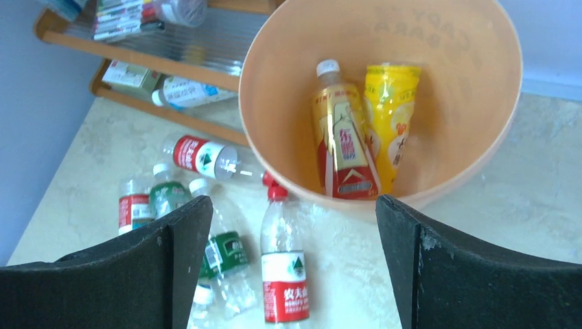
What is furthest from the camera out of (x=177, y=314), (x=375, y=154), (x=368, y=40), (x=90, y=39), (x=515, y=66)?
(x=90, y=39)

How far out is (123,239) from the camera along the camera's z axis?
0.091 m

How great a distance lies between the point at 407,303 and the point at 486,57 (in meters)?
0.254

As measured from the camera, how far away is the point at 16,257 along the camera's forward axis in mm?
628

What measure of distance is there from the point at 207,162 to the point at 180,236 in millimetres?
394

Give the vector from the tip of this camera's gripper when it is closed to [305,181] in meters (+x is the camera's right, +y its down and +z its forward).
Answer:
(0.013, 0.000, 0.217)

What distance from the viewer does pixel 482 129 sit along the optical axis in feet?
0.914

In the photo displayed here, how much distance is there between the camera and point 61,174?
659 mm

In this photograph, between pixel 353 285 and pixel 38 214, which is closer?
pixel 353 285

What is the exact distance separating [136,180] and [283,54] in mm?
375

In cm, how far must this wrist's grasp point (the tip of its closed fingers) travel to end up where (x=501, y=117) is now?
19.1

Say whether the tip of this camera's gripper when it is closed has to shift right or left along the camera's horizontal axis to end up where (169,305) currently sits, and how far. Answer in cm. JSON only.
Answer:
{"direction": "left", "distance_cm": 4.2}

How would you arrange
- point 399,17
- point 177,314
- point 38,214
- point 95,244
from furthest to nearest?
1. point 38,214
2. point 95,244
3. point 399,17
4. point 177,314

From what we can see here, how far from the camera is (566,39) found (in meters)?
0.372

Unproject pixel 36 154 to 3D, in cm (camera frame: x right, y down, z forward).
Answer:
(-56.8, -3.0, 63.7)

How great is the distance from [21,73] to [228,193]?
48.3 centimetres

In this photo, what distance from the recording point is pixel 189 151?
50.1 cm

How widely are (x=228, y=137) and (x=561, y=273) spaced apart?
518 mm

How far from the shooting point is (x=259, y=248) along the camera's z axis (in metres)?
0.488

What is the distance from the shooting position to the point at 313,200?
24.3 cm

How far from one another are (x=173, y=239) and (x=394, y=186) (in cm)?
39.8

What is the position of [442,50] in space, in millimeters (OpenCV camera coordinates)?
(162, -131, 327)

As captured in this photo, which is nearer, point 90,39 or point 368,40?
point 368,40

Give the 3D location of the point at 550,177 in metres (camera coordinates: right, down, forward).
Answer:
(0.349, 0.012, 0.402)

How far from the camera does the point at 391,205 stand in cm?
12.7

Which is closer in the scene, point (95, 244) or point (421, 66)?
point (421, 66)

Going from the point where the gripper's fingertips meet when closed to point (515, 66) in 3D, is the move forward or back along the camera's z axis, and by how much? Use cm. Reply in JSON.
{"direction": "forward", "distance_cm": 7.5}
